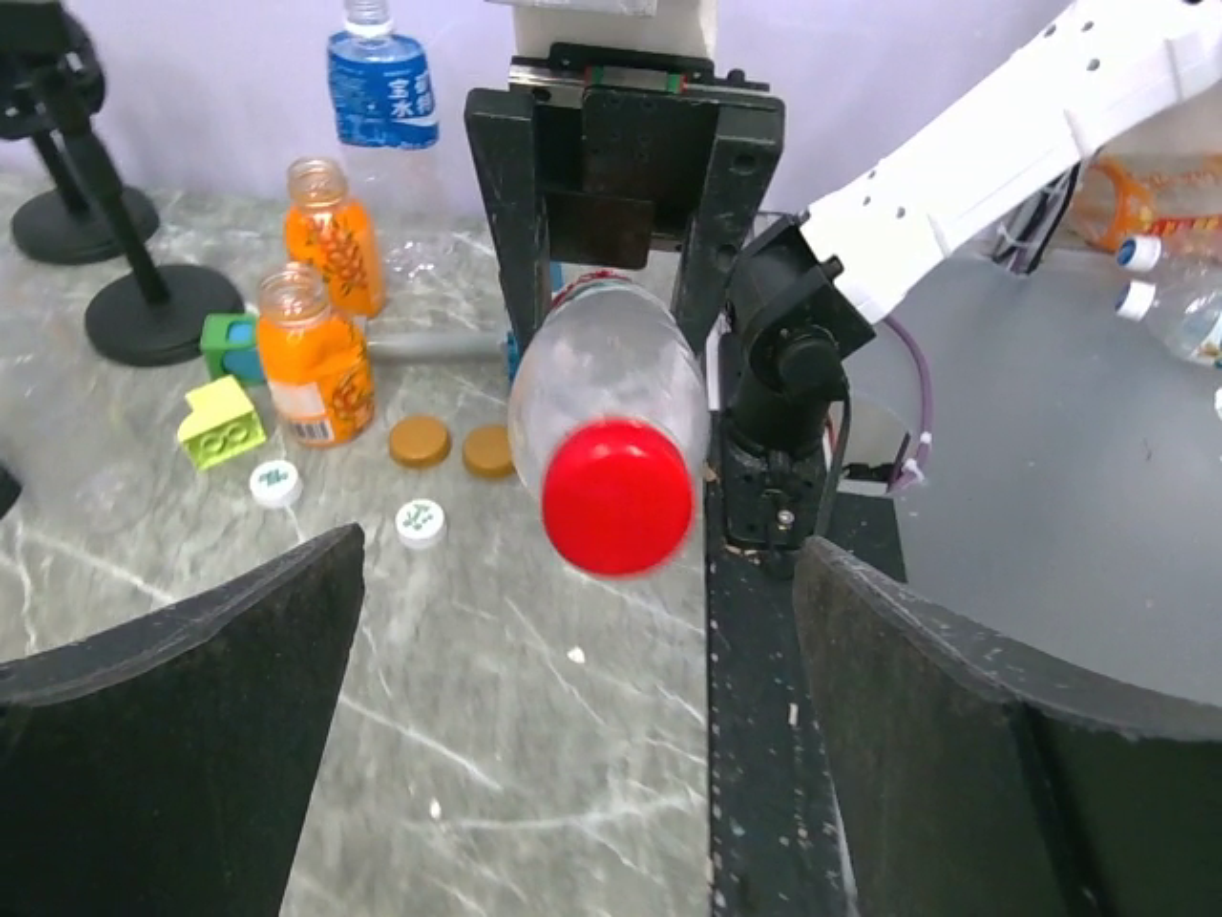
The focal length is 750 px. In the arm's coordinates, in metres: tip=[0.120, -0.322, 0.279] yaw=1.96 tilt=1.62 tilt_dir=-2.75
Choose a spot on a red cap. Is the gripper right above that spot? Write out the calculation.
Red cap: pixel (617, 486)
Where the gripper would land: (578, 552)
Gap right in the image ≈ 0.007 m
Gap up in the image ≈ 0.008 m
Image right, in the arm's axes = (cos(yaw), sin(yaw)) = (cos(1.96), sin(1.96)) = (-0.379, 0.925)
Image up, in the arm's axes = (-sin(yaw), cos(yaw)) = (-0.925, -0.379)
Move = gap right × image right + gap up × image up = 0.007 × (-0.379, 0.925) + 0.008 × (-0.925, -0.379) = (-0.010, 0.003) m
Goal = tip + move = (0.120, -0.322) + (-0.010, 0.003) = (0.110, -0.319) m
Distance to move = √((-0.010)² + 0.003²) = 0.010 m
Lined up (within 0.02 m)? 0.010 < 0.02, so yes
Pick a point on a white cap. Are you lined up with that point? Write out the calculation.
White cap: pixel (417, 520)
Where the gripper would land: (578, 552)
Gap right in the image ≈ -0.103 m
Gap up in the image ≈ 0.192 m
Image right, in the arm's axes = (cos(yaw), sin(yaw)) = (cos(1.96), sin(1.96)) = (-0.379, 0.925)
Image up, in the arm's axes = (-sin(yaw), cos(yaw)) = (-0.925, -0.379)
Move = gap right × image right + gap up × image up = -0.103 × (-0.379, 0.925) + 0.192 × (-0.925, -0.379) = (-0.139, -0.168) m
Goal = tip + move = (0.120, -0.322) + (-0.139, -0.168) = (-0.019, -0.490) m
Distance to move = √((-0.139)² + (-0.168)²) = 0.218 m
Lined up (within 0.02 m)? 0.218 ≥ 0.02, so no
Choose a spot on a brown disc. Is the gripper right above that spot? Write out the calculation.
Brown disc: pixel (417, 438)
Where the gripper would land: (578, 552)
Gap right in the image ≈ -0.115 m
Gap up in the image ≈ 0.259 m
Image right, in the arm's axes = (cos(yaw), sin(yaw)) = (cos(1.96), sin(1.96)) = (-0.379, 0.925)
Image up, in the arm's axes = (-sin(yaw), cos(yaw)) = (-0.925, -0.379)
Move = gap right × image right + gap up × image up = -0.115 × (-0.379, 0.925) + 0.259 × (-0.925, -0.379) = (-0.196, -0.205) m
Goal = tip + move = (0.120, -0.322) + (-0.196, -0.205) = (-0.076, -0.527) m
Distance to move = √((-0.196)² + (-0.205)²) = 0.284 m
Lined up (within 0.02 m)? 0.284 ≥ 0.02, so no
